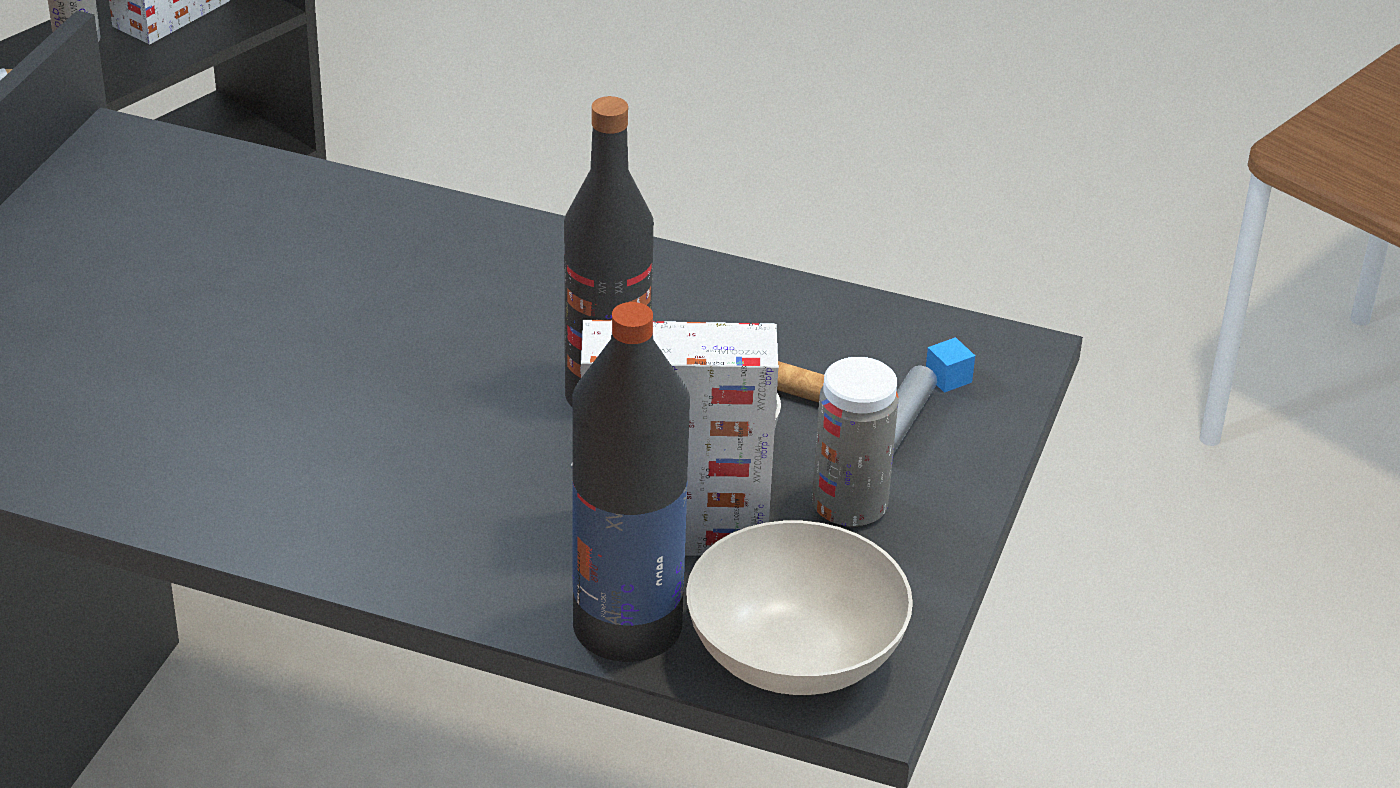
How far is the jar located at (x=855, y=441) from me, looking through this camera?

2.1 m.

From where this photo was taken, how far away is the spot at pixel (x=696, y=59)?

4.2 m.

What distance is there between the bottle located at (x=604, y=236) and the bowl located at (x=798, y=606)?

0.3 m.

What's the 3D distance the spot at pixel (x=745, y=472) to the jar located at (x=855, y=441)?

0.1 m.

Which is farther from the spot the photo was taken from, the spot at pixel (x=660, y=357) or the spot at pixel (x=1340, y=671)?

The spot at pixel (x=1340, y=671).

